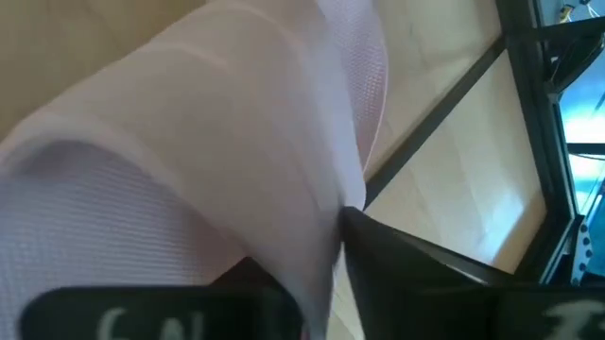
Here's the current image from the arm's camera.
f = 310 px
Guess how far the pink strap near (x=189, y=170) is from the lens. Roughly 8.5 centimeters.
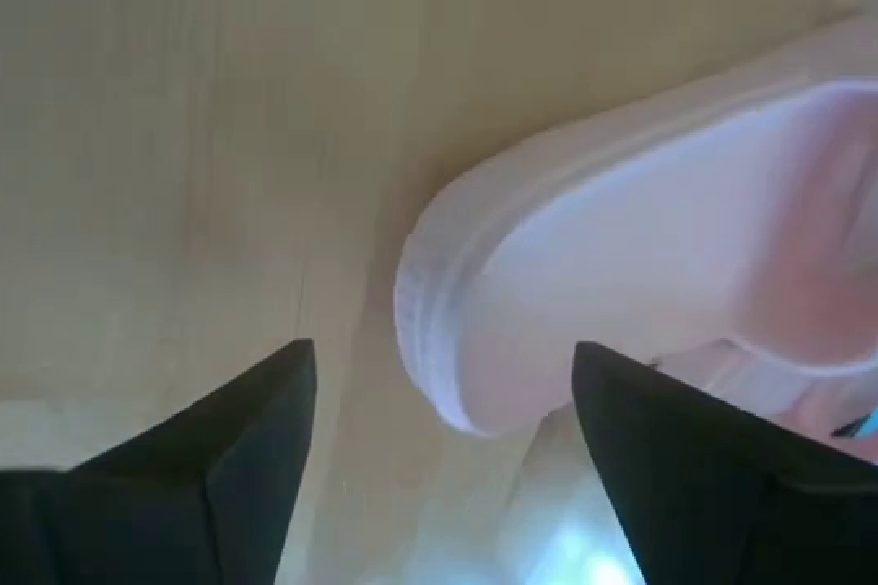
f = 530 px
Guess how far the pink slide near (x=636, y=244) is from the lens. Roughly 15.8 centimeters.
